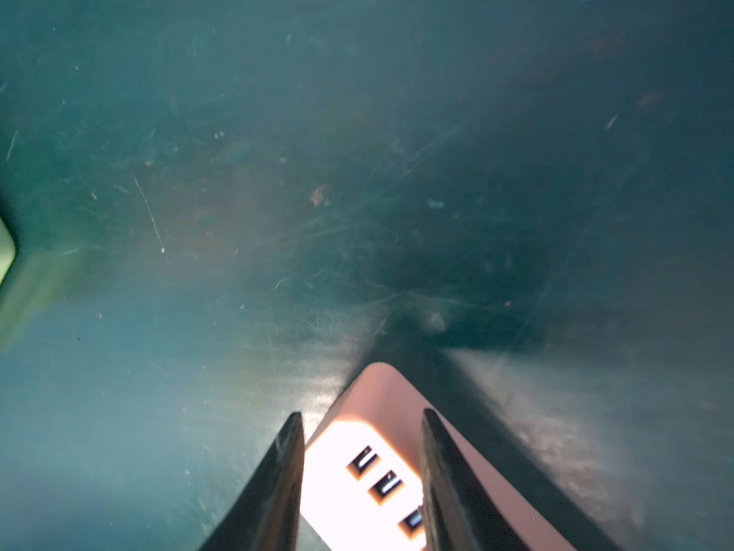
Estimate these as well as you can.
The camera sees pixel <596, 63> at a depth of 85mm.
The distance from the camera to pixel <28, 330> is 218mm.
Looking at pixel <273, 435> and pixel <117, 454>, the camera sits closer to pixel <273, 435>.
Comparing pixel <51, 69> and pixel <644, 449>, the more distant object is pixel <51, 69>.
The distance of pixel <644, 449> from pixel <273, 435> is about 142mm.
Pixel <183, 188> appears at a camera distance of 143mm.
